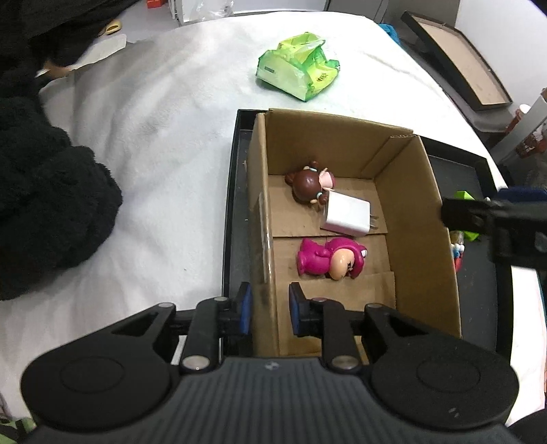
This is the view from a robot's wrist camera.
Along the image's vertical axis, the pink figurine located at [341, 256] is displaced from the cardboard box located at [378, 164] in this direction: down.
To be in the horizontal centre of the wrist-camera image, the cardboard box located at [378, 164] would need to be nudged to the left.
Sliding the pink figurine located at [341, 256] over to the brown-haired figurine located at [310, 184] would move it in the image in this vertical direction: up.
